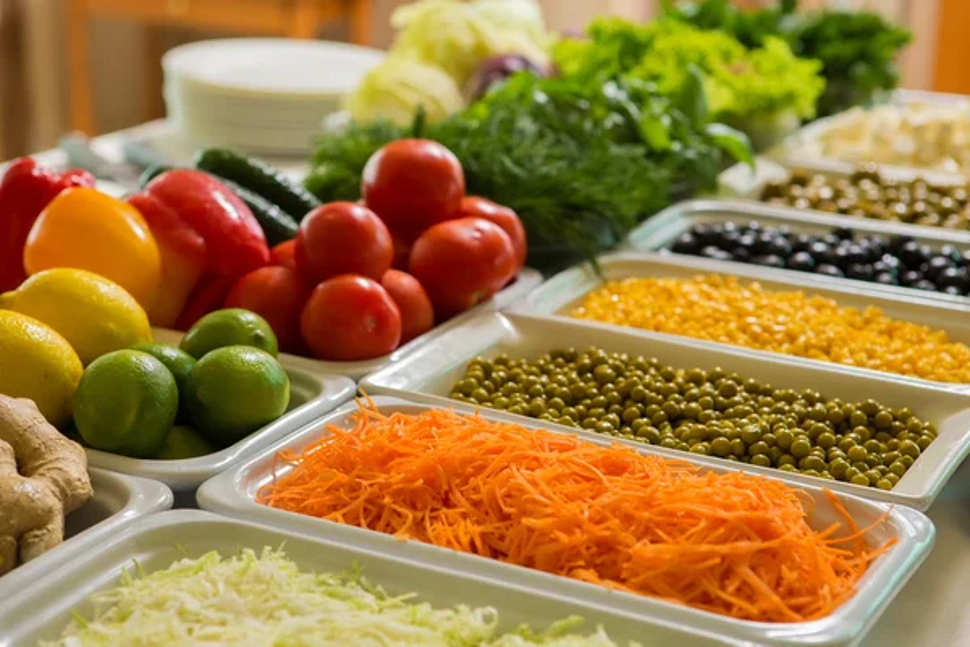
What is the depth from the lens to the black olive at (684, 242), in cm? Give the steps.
Opposite edges: (670, 246), (699, 246)
Physical span across the line of sight ≈ 5.6 cm
Span in pixels = 699 - 670 = 29 px
Focal length ≈ 1330 px
Distance from the camera = focal length × physical span / span in pixels = 1330 × 5.6 / 29 = 256.8 cm
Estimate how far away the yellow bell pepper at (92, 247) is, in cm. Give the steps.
Opposite edges: (28, 233), (161, 271)
Physical span across the line of sight ≈ 20.2 cm
Span in pixels = √((161 - 28)² + (271 - 233)²) = 138 px
Distance from the camera = focal length × physical span / span in pixels = 1330 × 20.2 / 138 = 194.7 cm
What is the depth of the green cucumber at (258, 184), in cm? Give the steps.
Opposite edges: (203, 151), (312, 209)
Physical span across the line of sight ≈ 22.1 cm
Span in pixels = √((312 - 203)² + (209 - 151)²) = 123 px
Distance from the camera = focal length × physical span / span in pixels = 1330 × 22.1 / 123 = 239.0 cm
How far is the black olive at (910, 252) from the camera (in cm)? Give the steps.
Opposite edges: (900, 245), (918, 266)
Physical span across the line of sight ≈ 5.4 cm
Span in pixels = √((918 - 900)² + (266 - 245)²) = 28 px
Distance from the camera = focal length × physical span / span in pixels = 1330 × 5.4 / 28 = 256.5 cm
